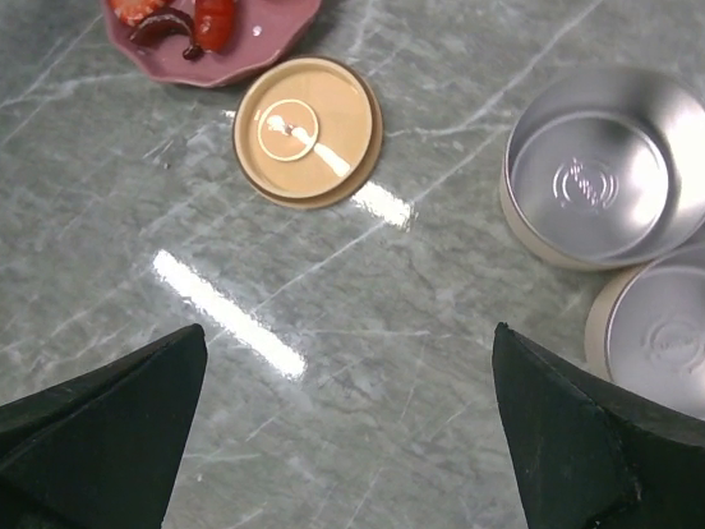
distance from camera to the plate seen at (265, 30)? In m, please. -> 0.390
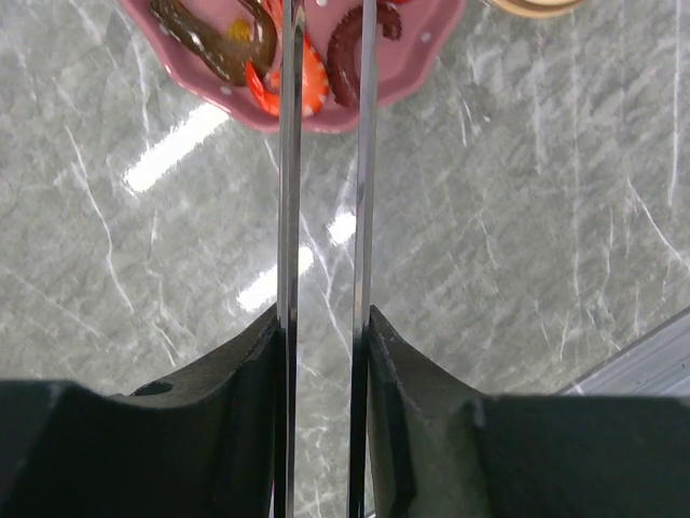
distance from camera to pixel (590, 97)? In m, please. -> 0.294
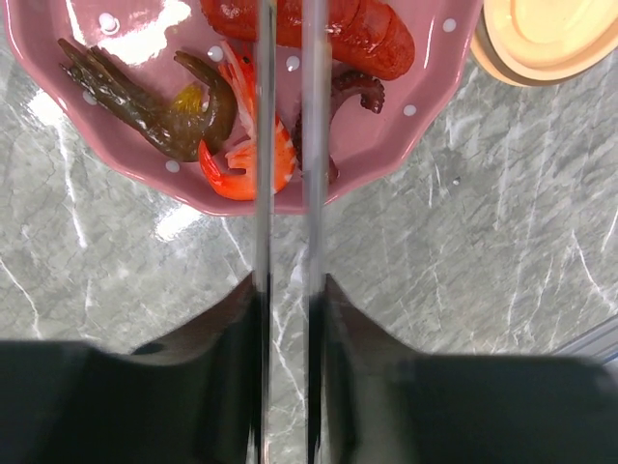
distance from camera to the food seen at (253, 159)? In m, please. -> 0.185
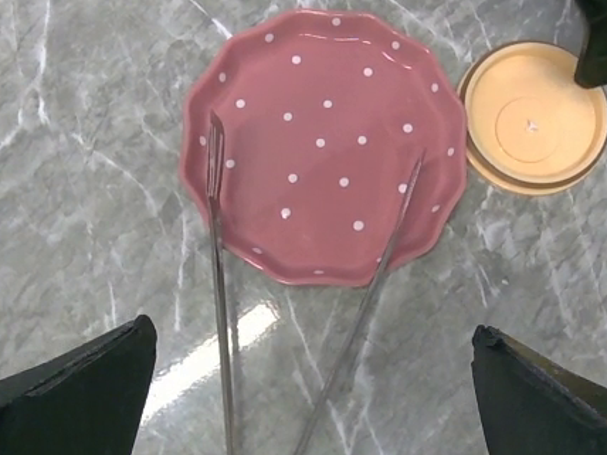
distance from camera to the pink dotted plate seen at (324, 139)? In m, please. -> 0.395
